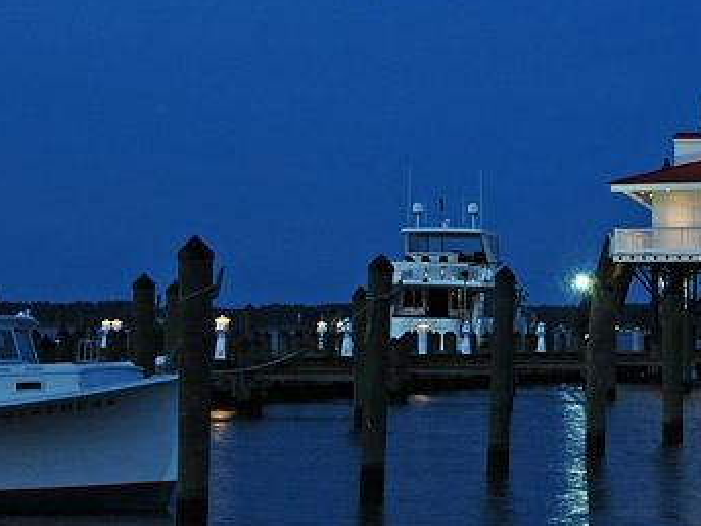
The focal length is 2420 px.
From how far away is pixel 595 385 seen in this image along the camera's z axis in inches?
1720

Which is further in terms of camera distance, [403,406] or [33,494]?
[403,406]

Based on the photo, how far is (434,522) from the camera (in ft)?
116

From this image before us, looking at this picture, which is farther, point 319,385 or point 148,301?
point 319,385

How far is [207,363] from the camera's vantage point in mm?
29970

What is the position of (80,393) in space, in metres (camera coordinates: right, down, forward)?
(-3.69, 1.79, 33.32)

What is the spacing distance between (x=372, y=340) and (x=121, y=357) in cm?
2784

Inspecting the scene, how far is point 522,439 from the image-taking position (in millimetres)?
55108

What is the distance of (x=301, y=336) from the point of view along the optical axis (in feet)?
261

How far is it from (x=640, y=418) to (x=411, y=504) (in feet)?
80.9

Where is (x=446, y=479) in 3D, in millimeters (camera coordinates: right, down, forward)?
(1694, 3819, 42697)

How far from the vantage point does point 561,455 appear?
164 ft

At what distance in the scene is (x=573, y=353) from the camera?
76567mm

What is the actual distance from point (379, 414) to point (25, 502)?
5099mm

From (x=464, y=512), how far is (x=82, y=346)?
13362 millimetres

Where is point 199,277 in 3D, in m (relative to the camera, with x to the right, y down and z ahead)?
(-1.90, 0.18, 30.55)

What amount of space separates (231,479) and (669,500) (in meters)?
8.05

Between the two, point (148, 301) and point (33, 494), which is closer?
point (33, 494)

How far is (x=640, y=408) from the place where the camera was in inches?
2640

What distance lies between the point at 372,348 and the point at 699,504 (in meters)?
7.95

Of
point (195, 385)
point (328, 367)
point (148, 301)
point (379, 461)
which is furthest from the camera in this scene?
point (328, 367)

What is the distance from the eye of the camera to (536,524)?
35.7 metres

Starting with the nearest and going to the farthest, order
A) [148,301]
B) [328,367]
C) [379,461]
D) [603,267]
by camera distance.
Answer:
[379,461], [148,301], [328,367], [603,267]
